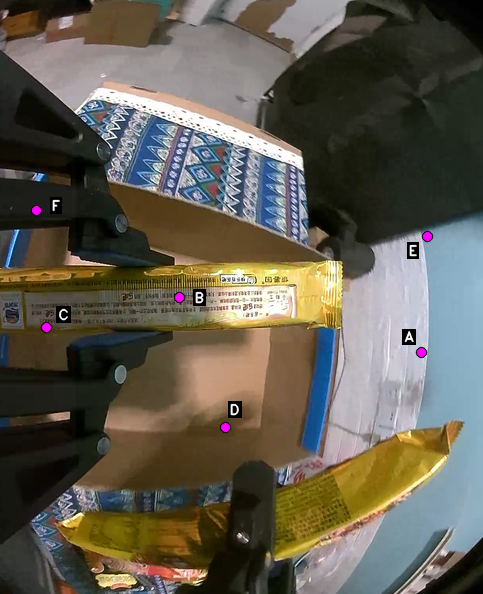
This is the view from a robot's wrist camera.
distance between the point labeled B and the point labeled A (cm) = 80.8
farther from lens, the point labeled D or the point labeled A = point labeled A
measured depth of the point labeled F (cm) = 4.1
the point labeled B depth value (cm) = 10.6
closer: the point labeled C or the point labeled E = point labeled C
